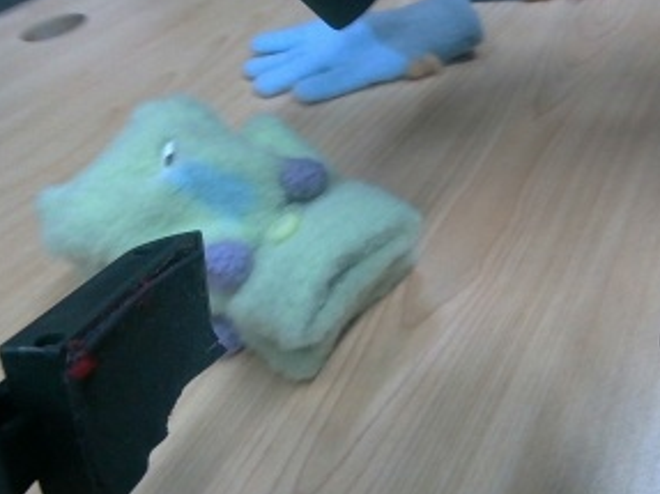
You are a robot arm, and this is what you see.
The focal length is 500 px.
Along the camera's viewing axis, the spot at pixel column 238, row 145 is 16.6 cm out.
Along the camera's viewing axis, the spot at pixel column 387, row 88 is 26.3 cm out.
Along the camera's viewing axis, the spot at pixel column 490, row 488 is 12.4 cm out.
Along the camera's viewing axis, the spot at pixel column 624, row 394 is 13.1 cm out.
